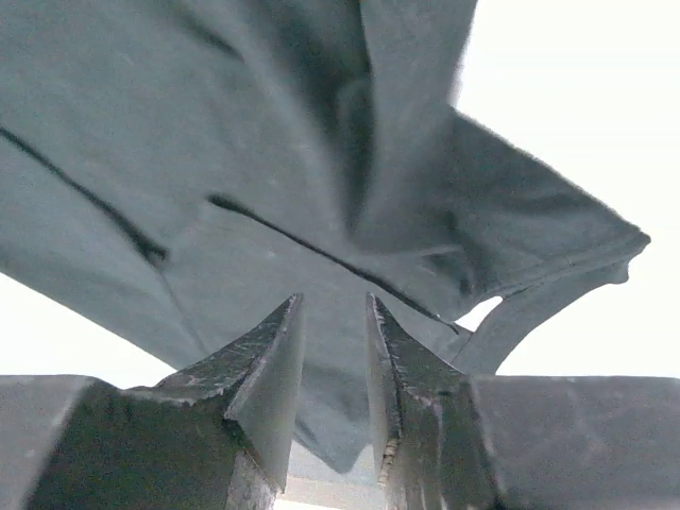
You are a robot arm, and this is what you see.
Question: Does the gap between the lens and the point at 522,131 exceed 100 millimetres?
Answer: Yes

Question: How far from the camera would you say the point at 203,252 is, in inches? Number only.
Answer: 10.3

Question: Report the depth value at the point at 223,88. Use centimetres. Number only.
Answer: 20.4

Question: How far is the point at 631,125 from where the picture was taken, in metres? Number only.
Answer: 0.191

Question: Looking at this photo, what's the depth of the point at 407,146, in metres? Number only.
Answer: 0.209

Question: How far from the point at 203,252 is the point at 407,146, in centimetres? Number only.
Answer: 14.2

